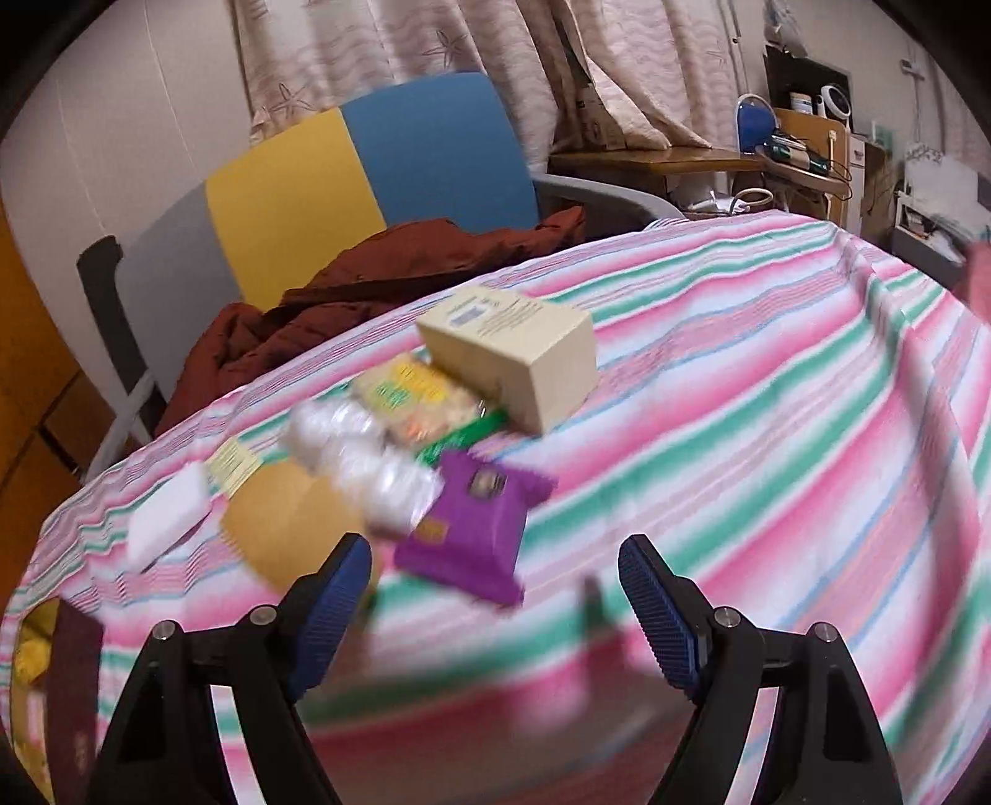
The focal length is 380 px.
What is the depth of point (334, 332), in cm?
44.4
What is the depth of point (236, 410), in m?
0.316
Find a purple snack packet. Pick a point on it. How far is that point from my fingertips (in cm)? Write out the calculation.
Where the fingertips would meet: at (496, 539), depth ≈ 12.9 cm
Purple snack packet: at (466, 543), depth ≈ 14.0 cm
Ahead = object depth − fingertip depth = 14.0 − 12.9 = 1.1 cm
Right of the fingertips ≈ -1.1 cm
Down from the fingertips ≈ 0.5 cm
Total distance = √(ahead² + right² + down²) = √(1.1² + (-1.1)² + 0.5²) = 1.6 cm
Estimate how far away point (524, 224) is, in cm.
84.0
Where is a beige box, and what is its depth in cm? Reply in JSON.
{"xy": [524, 353], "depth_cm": 17.5}
